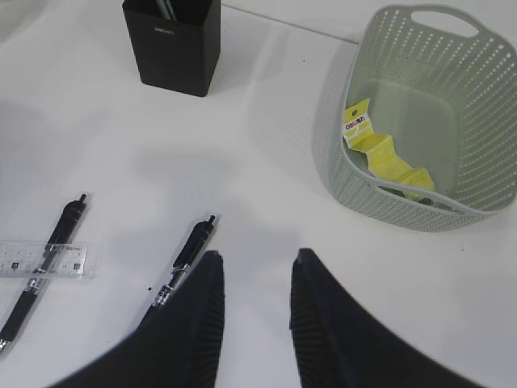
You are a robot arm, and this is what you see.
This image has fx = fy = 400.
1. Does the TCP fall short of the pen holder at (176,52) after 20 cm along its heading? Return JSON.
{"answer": true}
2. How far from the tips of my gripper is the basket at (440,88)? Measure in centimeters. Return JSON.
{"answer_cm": 41.4}
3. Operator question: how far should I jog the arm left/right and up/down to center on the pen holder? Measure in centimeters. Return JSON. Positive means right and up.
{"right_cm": -7.1, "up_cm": 2.5}
